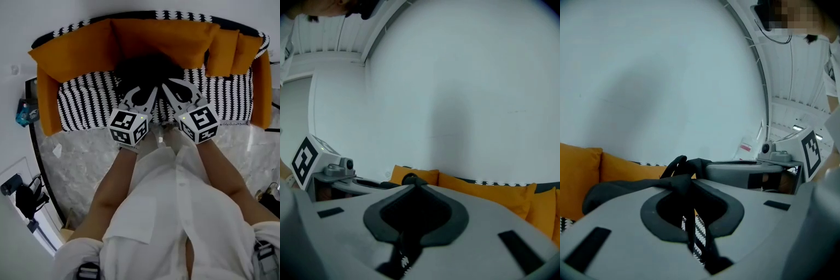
The point at column 680, row 69 or the point at column 735, row 155: which one is farther away from the camera? the point at column 735, row 155
The point at column 742, row 139 or the point at column 628, row 98: which one is farther away from the camera? the point at column 742, row 139
The point at column 634, row 174 or the point at column 650, row 120: which one is farther away from the camera? the point at column 650, row 120
depth from camera for the point at column 671, row 96 43.0 centimeters
Distance from the point at column 671, row 96 to the point at column 650, row 120? 19.1 centimeters
